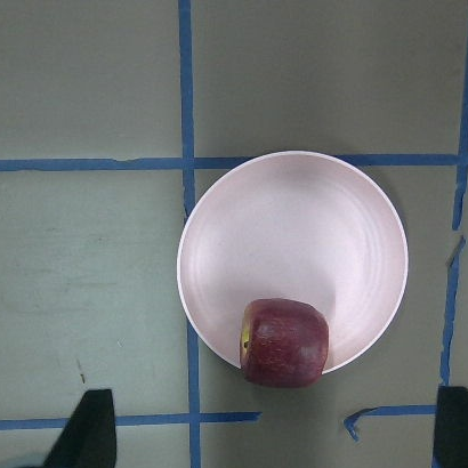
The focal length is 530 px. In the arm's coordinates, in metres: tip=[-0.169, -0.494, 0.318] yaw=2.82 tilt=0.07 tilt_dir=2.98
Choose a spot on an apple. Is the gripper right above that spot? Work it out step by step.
Apple: pixel (283, 351)
Going straight down, the gripper lands at: (231, 246)
Error right in the image: about 0.036 m
Error up in the image: about -0.071 m
Image right, in the arm's axes = (cos(yaw), sin(yaw)) = (cos(2.82), sin(2.82)) = (-0.949, 0.316)
Image up, in the arm's axes = (-sin(yaw), cos(yaw)) = (-0.316, -0.949)
Move = error right * image right + error up * image up = 0.036 * (-0.949, 0.316) + (-0.071) * (-0.316, -0.949) = (-0.012, 0.079) m
New position = tip + move = (-0.169, -0.494) + (-0.012, 0.079) = (-0.181, -0.415) m
Distance to move = sqrt((-0.012)^2 + 0.079^2) = 0.080 m
Lined up (within 0.02 m)? 0.080 >= 0.02, so no
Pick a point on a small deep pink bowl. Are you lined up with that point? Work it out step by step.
Small deep pink bowl: pixel (296, 225)
Going straight down, the gripper lands at: (231, 246)
Error right in the image: about 0.058 m
Error up in the image: about 0.016 m
Image right, in the arm's axes = (cos(yaw), sin(yaw)) = (cos(2.82), sin(2.82)) = (-0.949, 0.316)
Image up, in the arm's axes = (-sin(yaw), cos(yaw)) = (-0.316, -0.949)
Move = error right * image right + error up * image up = 0.058 * (-0.949, 0.316) + 0.016 * (-0.316, -0.949) = (-0.060, 0.003) m
New position = tip + move = (-0.169, -0.494) + (-0.060, 0.003) = (-0.229, -0.491) m
Distance to move = sqrt((-0.060)^2 + 0.003^2) = 0.060 m
Lined up (within 0.02 m)? 0.060 >= 0.02, so no
